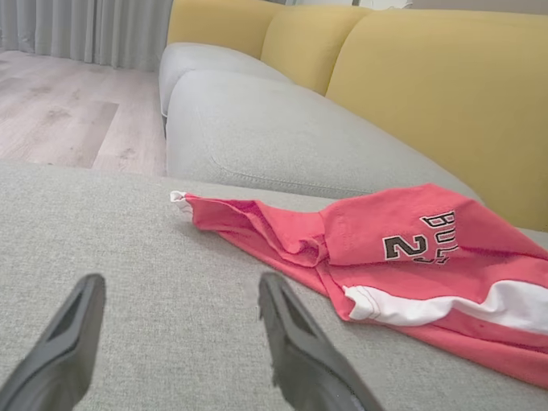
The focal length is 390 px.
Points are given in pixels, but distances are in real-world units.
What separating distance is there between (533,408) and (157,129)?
74.94 inches

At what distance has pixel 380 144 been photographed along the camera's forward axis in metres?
0.937

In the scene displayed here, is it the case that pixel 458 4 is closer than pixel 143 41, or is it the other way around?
pixel 458 4

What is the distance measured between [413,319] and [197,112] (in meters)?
0.817

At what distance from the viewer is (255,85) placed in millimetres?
1316

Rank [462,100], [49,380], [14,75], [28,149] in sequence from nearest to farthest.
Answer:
[49,380] → [462,100] → [28,149] → [14,75]

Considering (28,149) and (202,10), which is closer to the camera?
(28,149)

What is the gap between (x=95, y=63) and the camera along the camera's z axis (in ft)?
10.894

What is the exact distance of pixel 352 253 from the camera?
1.019 ft

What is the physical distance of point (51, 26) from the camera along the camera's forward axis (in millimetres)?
3141

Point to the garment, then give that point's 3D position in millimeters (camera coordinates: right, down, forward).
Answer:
(468,284), at (142, 60, 324)

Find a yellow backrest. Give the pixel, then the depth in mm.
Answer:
(510, 92), 909 mm

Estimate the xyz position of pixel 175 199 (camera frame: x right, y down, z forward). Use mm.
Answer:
(-82, -6, 327)

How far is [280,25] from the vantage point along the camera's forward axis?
248.5cm

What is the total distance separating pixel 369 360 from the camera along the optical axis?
0.247m

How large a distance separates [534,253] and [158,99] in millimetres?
2514

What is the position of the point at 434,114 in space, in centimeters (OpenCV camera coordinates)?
(38.0, -21.6, 109.6)

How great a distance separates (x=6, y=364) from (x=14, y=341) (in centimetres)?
1.5

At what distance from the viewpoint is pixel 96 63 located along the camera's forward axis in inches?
131.63
